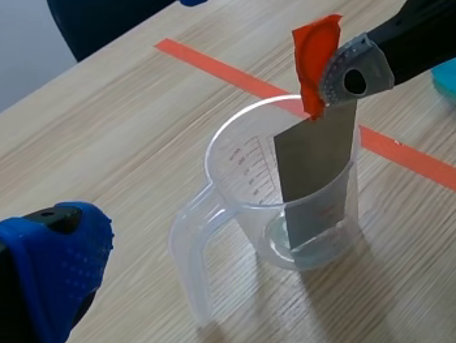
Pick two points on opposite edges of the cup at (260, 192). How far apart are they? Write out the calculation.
Actual size ≈ 11.0 cm
Opposite edges: (225, 122), (299, 269)
Apparent size = √((299 − 225)² + (269 − 122)²) = 165 px
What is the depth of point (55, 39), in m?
1.570
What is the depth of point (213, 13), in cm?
61.2
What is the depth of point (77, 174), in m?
0.468
